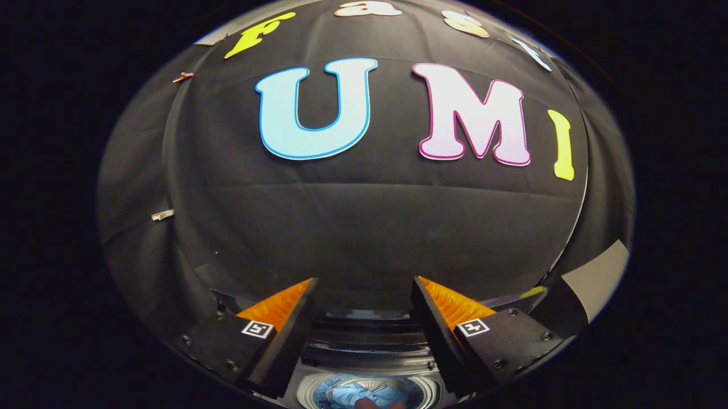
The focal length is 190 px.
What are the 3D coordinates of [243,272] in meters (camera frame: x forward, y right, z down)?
(0.547, -0.470, 0.259)

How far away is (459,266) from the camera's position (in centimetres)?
49.3

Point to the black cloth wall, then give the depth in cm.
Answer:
(364, 227), 46.0 cm

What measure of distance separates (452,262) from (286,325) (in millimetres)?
513

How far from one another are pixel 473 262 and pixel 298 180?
1.835 ft

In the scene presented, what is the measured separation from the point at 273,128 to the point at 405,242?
47.8 cm

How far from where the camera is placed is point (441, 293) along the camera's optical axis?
0.114m

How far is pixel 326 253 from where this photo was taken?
490mm

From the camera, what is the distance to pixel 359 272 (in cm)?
50.9

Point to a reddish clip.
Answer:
(183, 78)

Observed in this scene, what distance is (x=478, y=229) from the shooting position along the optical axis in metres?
0.452

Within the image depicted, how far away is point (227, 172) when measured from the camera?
41.5cm

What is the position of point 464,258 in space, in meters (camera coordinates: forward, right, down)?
(0.483, 0.283, 0.156)

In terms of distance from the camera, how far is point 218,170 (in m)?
0.413

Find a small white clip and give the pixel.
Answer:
[162,215]

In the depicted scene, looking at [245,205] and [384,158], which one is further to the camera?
[245,205]

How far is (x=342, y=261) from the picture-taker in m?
0.497

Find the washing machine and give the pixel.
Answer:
(369, 353)

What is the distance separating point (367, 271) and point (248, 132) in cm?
55.9
